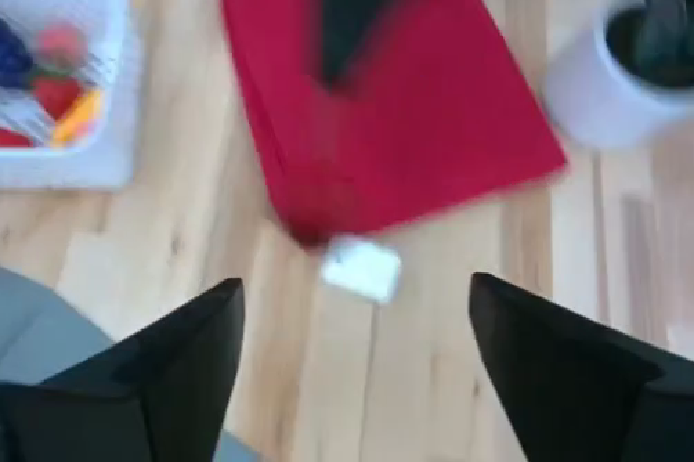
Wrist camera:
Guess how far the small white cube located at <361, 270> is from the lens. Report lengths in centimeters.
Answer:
~32.1 centimeters
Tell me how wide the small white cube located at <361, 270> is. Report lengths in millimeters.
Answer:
~40 millimeters
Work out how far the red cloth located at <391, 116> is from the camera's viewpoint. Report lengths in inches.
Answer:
~13.9 inches
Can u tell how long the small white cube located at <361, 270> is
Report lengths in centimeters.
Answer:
~5.7 centimeters
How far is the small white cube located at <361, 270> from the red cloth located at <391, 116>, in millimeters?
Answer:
~124 millimeters
